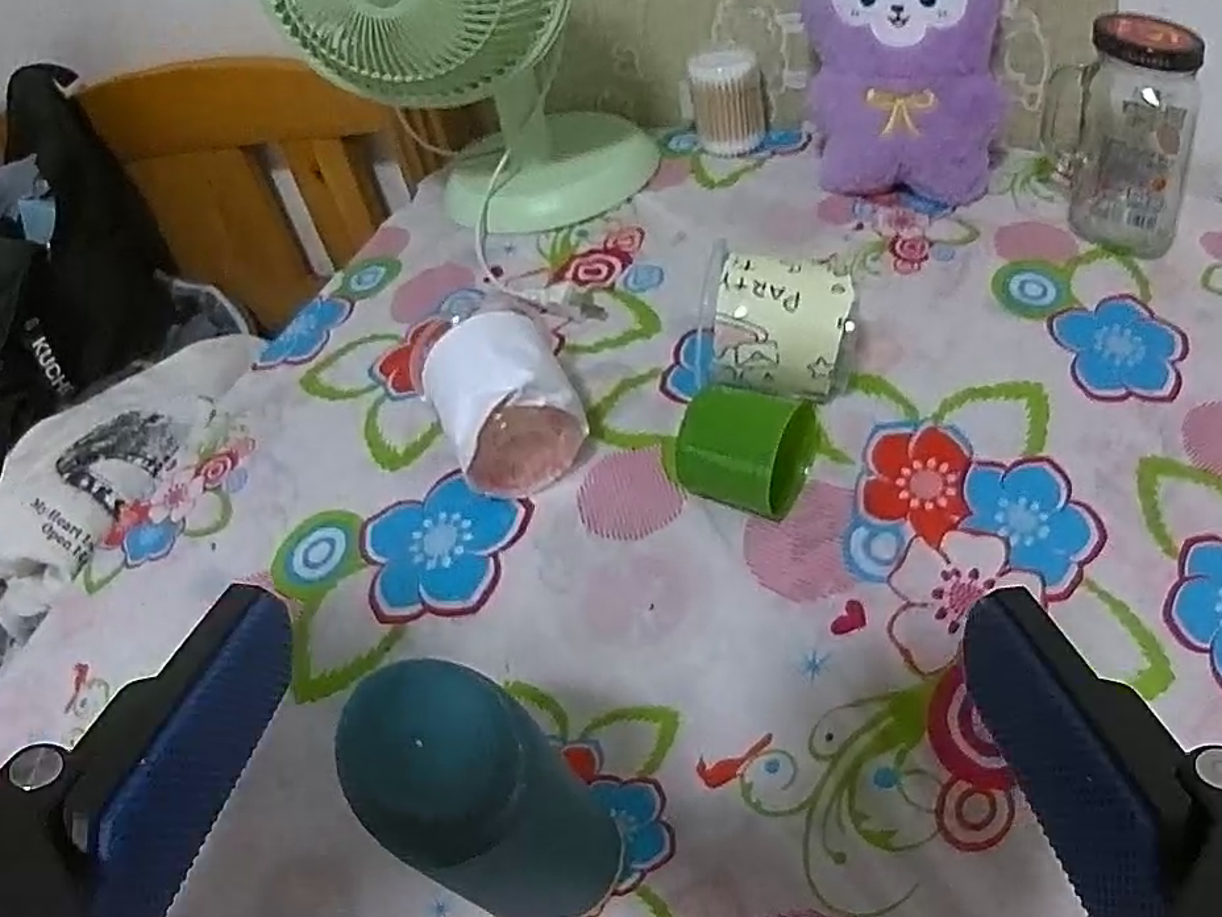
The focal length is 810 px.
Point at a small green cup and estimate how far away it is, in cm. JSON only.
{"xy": [745, 451], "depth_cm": 33.2}
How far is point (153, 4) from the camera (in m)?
0.771
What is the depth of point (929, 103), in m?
0.480
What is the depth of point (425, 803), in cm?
17.3
